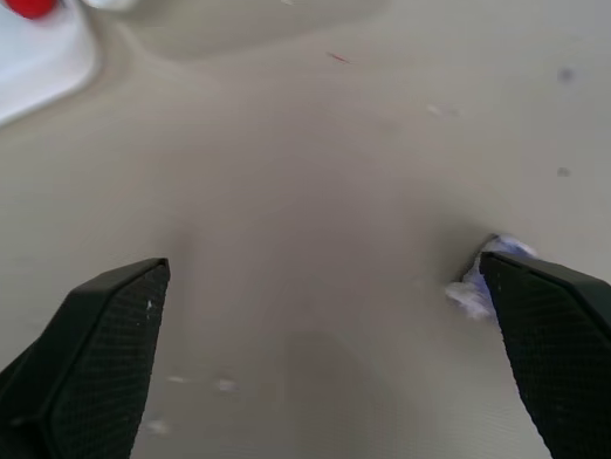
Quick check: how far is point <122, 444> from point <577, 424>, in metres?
0.071 metres

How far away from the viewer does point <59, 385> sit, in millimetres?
56 millimetres

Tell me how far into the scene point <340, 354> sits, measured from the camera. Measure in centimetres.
11.4 centimetres

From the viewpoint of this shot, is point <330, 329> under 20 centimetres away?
yes

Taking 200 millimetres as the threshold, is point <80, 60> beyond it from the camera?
no

